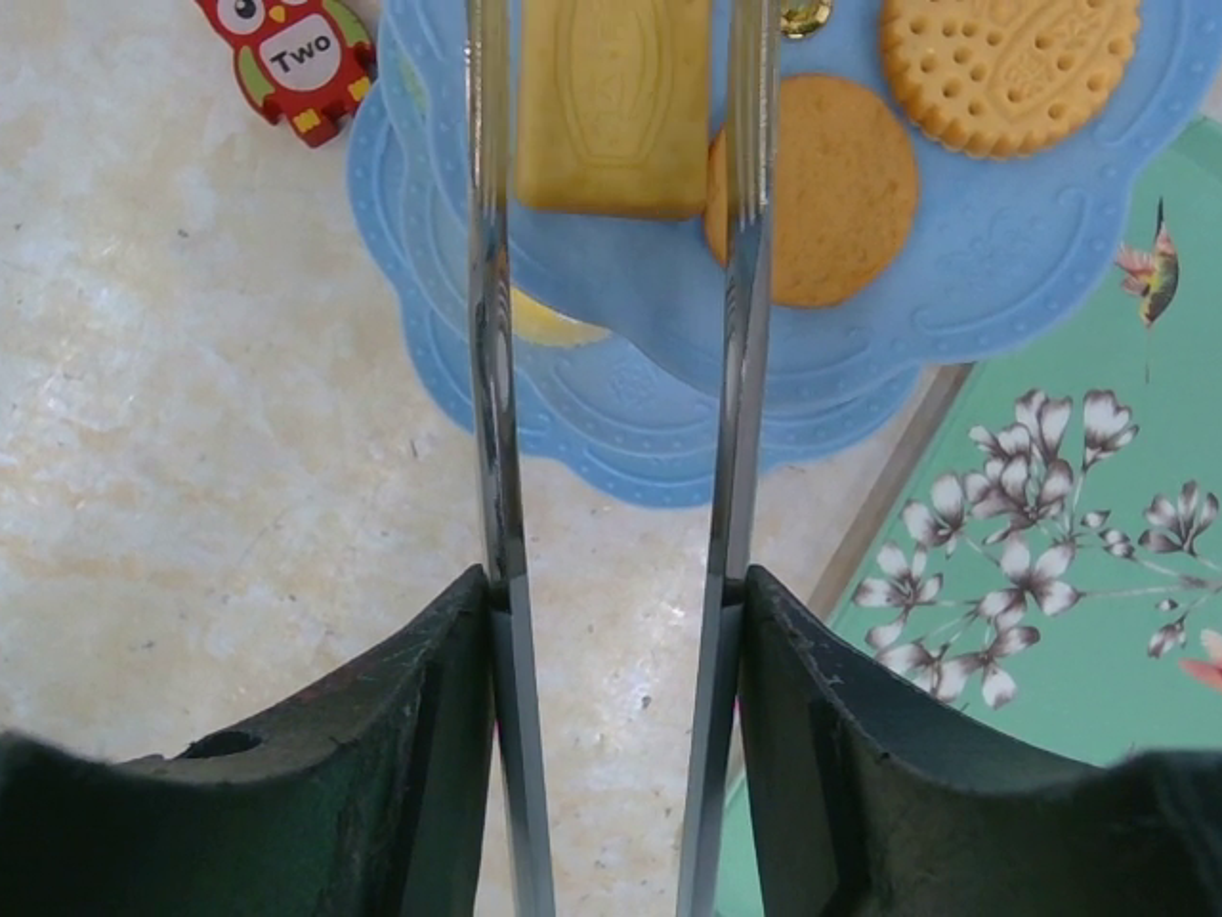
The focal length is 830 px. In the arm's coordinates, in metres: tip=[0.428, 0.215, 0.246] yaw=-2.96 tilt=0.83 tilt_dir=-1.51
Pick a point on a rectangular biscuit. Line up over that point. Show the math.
Rectangular biscuit: pixel (615, 98)
Where the gripper would land: (565, 484)
Error right in the image: about -0.001 m
Error up in the image: about 0.088 m
Image right, in the arm's axes = (cos(yaw), sin(yaw)) = (cos(-2.96), sin(-2.96)) = (-0.984, -0.181)
Image up, in the arm's axes = (-sin(yaw), cos(yaw)) = (0.181, -0.984)
Move = error right * image right + error up * image up = -0.001 * (-0.984, -0.181) + 0.088 * (0.181, -0.984) = (0.017, -0.086) m
Target = tip + move = (0.428, 0.215) + (0.017, -0.086) = (0.445, 0.129) m
Distance to move = sqrt(0.017^2 + (-0.086)^2) = 0.088 m
Lined up before moving (within 0.02 m)? 0.088 >= 0.02, so no
